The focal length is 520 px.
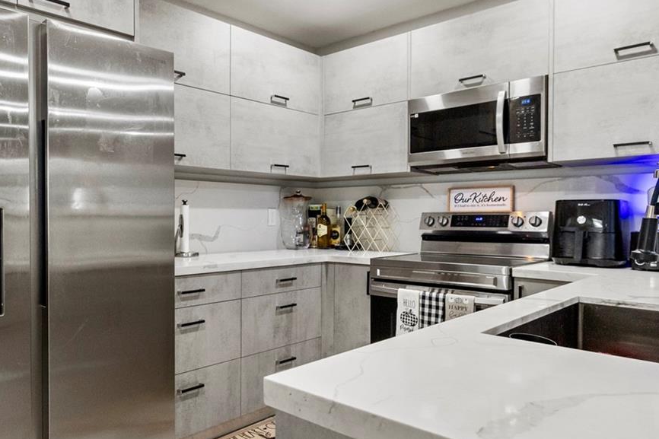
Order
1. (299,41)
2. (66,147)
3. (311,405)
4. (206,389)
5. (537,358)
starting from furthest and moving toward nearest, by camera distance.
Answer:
1. (299,41)
2. (206,389)
3. (66,147)
4. (537,358)
5. (311,405)

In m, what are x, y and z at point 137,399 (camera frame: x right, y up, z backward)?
(-0.69, -0.64, -1.78)

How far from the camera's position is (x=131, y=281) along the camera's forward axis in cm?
176

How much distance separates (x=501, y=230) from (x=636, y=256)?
1.64 meters

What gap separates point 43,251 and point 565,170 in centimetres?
265

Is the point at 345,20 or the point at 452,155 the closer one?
the point at 452,155

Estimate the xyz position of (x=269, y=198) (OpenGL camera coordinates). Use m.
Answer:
(-0.46, 0.15, -3.77)

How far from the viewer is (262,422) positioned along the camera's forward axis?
9.37ft

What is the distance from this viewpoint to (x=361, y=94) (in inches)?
135

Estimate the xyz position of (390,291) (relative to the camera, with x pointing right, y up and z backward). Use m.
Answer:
(0.33, -0.40, -2.95)

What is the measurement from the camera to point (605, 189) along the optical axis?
9.51ft

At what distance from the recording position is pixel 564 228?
2794 millimetres

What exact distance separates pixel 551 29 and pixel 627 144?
69cm

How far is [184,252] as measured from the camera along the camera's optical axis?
2.93m

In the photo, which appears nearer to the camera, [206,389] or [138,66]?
[138,66]

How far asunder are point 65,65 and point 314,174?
212 cm

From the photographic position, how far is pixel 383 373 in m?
0.77

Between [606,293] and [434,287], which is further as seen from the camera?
[434,287]

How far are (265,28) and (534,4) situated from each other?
177 cm

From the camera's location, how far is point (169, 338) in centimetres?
187

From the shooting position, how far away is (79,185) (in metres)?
1.61

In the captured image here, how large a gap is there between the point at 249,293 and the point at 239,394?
1.76 ft

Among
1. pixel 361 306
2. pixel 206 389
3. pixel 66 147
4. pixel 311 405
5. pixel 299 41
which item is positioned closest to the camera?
pixel 311 405
